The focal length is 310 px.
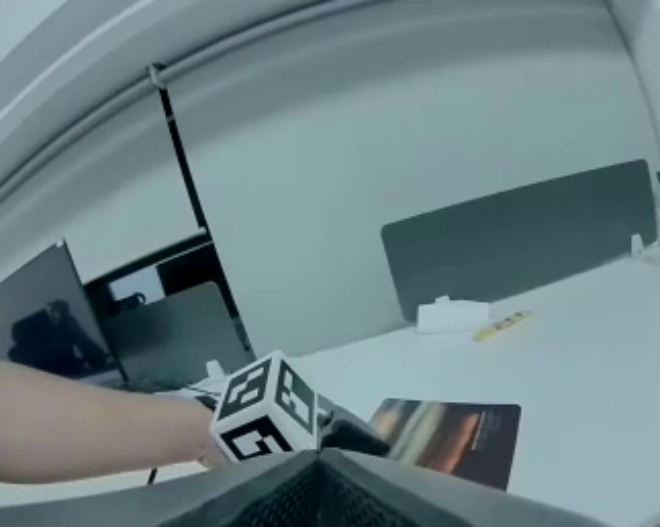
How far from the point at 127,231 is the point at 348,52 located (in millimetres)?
992

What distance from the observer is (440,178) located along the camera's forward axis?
0.946m

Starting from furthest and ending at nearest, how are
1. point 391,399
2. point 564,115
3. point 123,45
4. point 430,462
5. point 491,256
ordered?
point 564,115, point 123,45, point 491,256, point 391,399, point 430,462

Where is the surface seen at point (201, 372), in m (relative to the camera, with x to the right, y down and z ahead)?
(-0.348, 0.290, 0.759)

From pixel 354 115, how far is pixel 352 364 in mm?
752

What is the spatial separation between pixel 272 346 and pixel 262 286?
0.705 feet

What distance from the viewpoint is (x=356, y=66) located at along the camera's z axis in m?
0.923

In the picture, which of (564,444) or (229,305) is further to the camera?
(229,305)

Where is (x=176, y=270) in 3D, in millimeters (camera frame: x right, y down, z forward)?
(-548, 18, 1036)

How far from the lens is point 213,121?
96.9cm

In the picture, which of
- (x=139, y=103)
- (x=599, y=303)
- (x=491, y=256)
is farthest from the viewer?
(x=139, y=103)

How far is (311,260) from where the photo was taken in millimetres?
999

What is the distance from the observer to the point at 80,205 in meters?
1.032

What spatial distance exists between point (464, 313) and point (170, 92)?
3.809ft

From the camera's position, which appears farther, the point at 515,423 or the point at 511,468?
the point at 515,423

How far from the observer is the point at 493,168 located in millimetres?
930

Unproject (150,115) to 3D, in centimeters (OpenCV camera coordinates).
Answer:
(-64.0, -54.9, 98.1)

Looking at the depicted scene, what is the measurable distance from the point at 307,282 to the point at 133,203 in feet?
2.322

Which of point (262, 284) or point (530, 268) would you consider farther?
point (262, 284)

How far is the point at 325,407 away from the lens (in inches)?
10.62

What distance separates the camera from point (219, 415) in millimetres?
217

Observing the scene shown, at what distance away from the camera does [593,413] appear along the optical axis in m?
0.274

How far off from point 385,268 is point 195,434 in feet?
2.682
